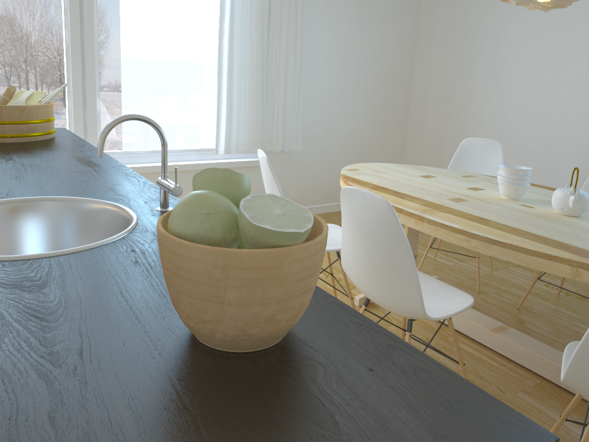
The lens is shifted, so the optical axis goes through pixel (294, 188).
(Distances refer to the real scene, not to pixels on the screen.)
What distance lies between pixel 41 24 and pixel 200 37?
1.08m

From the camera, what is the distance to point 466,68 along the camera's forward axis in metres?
4.51

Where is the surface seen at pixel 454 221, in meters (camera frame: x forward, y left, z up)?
(2.03, -0.64, -0.13)

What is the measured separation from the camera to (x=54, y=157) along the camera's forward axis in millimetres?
1668

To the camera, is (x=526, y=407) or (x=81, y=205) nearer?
(x=81, y=205)

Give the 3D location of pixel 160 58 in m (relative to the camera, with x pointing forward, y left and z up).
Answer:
(3.70, 0.98, 0.95)

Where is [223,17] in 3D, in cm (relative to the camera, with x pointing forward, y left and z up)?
(377, 53, 127)

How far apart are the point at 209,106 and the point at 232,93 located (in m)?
0.23

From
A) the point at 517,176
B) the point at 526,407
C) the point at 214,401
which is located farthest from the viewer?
the point at 517,176

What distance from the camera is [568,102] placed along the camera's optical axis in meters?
3.79

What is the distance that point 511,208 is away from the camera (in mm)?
2301

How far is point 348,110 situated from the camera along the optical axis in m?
4.67

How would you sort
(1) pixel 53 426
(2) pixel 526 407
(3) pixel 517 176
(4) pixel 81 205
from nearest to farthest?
(1) pixel 53 426, (4) pixel 81 205, (2) pixel 526 407, (3) pixel 517 176

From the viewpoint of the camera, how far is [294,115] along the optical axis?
4.25 metres

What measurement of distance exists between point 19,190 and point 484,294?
108 inches

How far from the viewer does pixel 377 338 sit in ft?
2.11

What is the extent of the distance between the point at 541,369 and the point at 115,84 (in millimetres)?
3096

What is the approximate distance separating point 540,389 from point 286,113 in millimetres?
2744

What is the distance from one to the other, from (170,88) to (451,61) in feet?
8.31

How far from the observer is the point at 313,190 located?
15.2 ft

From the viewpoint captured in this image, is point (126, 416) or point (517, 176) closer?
point (126, 416)

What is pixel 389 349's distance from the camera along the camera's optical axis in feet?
2.03

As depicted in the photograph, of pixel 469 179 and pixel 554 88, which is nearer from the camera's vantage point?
pixel 469 179
